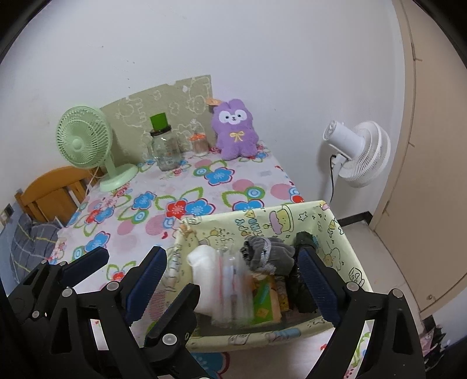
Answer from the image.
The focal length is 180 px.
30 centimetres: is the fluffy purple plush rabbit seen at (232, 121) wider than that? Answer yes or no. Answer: no
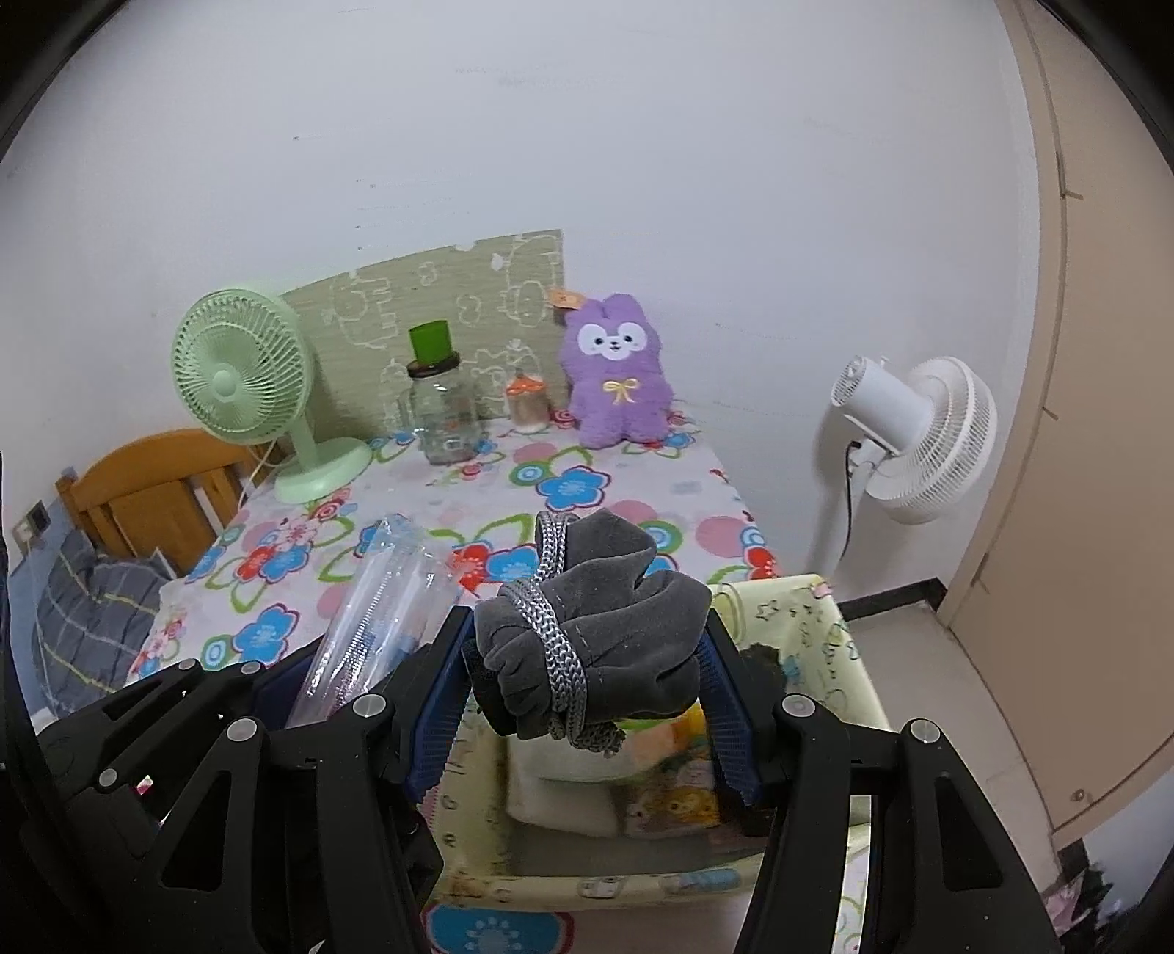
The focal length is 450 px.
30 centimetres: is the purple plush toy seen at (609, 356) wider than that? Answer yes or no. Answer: no
